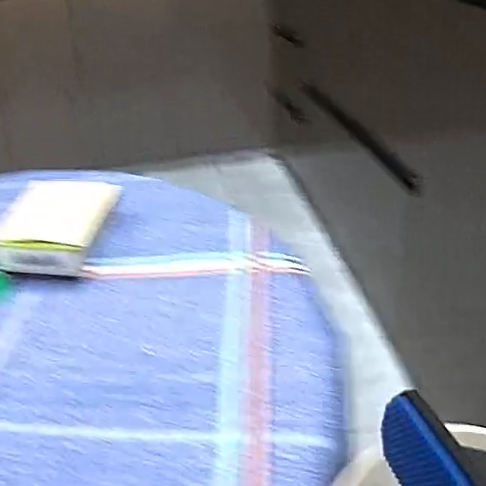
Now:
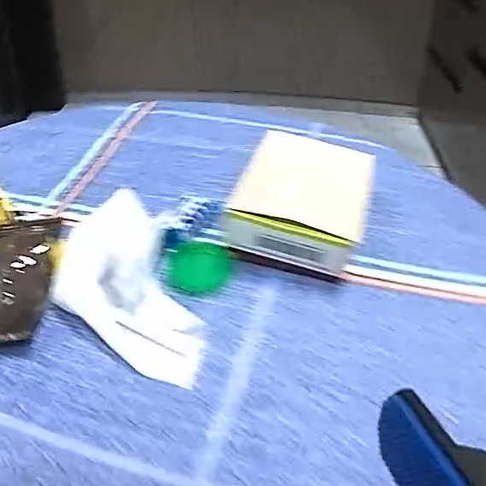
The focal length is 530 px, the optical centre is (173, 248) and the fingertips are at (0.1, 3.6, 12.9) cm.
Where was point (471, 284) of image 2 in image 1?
[193, 259]
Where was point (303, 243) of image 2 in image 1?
[45, 255]
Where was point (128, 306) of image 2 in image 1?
out of view
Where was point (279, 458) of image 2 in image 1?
[20, 398]
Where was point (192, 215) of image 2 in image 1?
out of view
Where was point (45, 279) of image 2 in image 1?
out of view
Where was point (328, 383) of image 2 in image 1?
[60, 346]
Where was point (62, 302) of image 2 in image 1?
out of view
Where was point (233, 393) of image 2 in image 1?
out of view
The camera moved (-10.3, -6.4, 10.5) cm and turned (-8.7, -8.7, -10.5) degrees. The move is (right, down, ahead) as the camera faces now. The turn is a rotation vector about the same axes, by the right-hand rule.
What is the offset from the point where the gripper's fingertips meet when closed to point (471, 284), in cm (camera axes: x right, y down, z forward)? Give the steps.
Same point in image 1: (193, 259)
Lens distortion: too large to triangulate
Depth by eye: about 28.7 cm
Right of the camera: about 18.3 cm
Down from the camera: about 2.2 cm
Offset = (right, down, depth) - fingertips = (18.3, 2.2, 28.7) - (0.1, 3.6, 12.9) = (18.2, -1.4, 15.8) cm
Is that point where the fingertips would close? no
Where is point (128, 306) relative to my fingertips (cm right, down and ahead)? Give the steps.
Same point in image 1: out of view, so can't triangulate
Depth by eye: about 27.3 cm
Right of the camera = (x - centre x) * depth / focal length = (128 - 173) * 27.3 / 530 = -2.3 cm
Down from the camera = (y - centre y) * depth / focal length = (306 - 248) * 27.3 / 530 = 3.0 cm
Offset = (right, down, depth) - fingertips = (-2.3, 3.0, 27.3) - (0.1, 3.6, 12.9) = (-2.4, -0.6, 14.4) cm
Is that point where the fingertips would close? no
